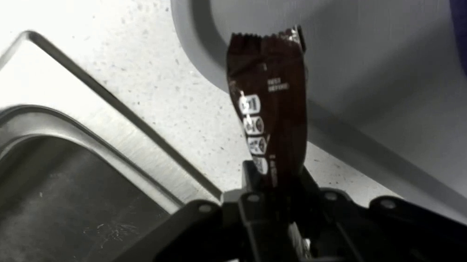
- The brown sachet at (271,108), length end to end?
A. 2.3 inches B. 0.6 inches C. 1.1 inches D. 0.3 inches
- A
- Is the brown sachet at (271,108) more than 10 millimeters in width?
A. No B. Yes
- B
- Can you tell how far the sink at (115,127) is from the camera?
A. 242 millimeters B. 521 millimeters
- A
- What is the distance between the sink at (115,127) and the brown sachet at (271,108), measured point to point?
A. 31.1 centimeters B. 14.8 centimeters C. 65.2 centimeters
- B
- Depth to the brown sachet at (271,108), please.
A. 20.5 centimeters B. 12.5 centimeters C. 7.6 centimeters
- B
